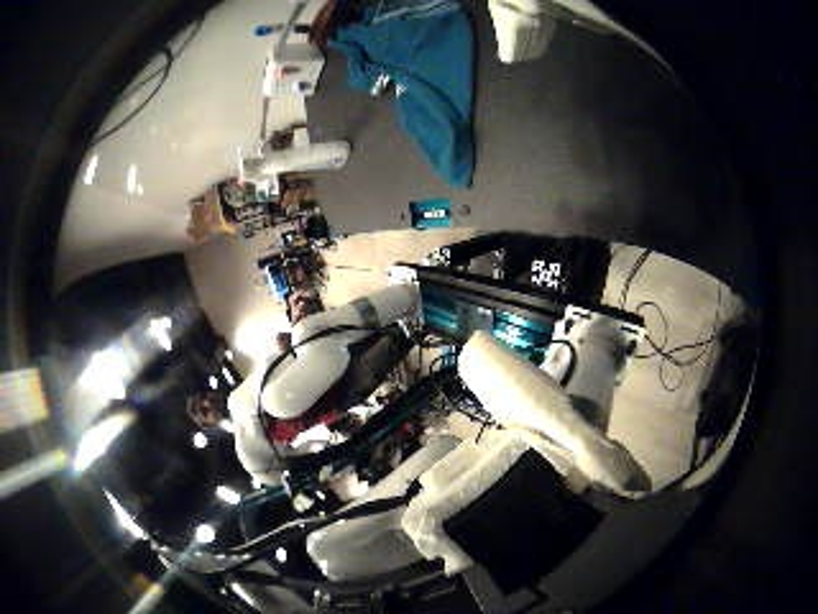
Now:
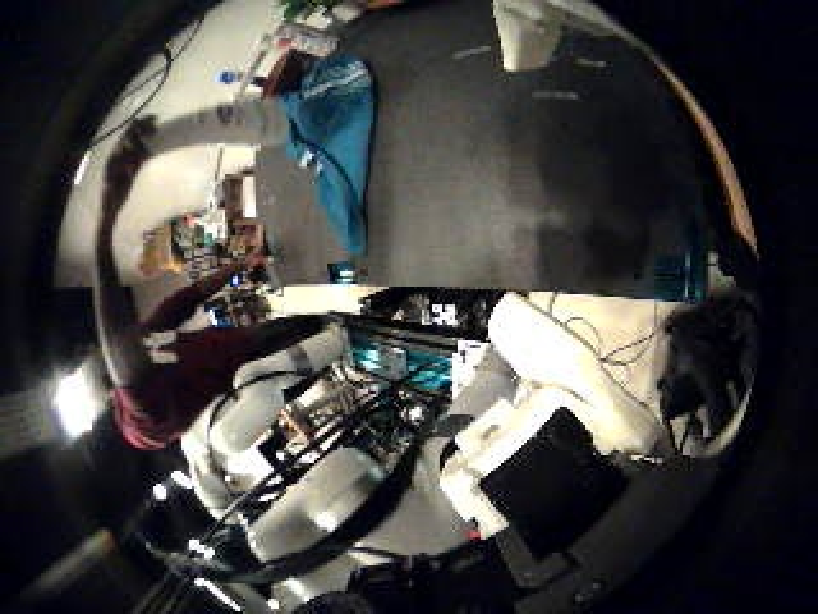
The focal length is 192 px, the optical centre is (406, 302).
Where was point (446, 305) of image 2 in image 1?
[549, 263]
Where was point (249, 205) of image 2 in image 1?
[302, 158]
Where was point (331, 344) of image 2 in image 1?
[401, 298]
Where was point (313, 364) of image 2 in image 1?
[380, 319]
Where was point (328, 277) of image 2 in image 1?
[408, 220]
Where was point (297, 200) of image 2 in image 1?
[367, 134]
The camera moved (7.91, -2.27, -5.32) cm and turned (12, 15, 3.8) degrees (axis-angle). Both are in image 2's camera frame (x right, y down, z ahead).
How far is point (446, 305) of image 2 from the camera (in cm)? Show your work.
Match in image 1: (549, 263)
Lens distortion: too large to triangulate
Depth by eye ≈ 39.7 cm
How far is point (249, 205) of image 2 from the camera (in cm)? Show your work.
Match in image 1: (302, 158)
Lens distortion: too large to triangulate
Depth by eye ≈ 99.1 cm
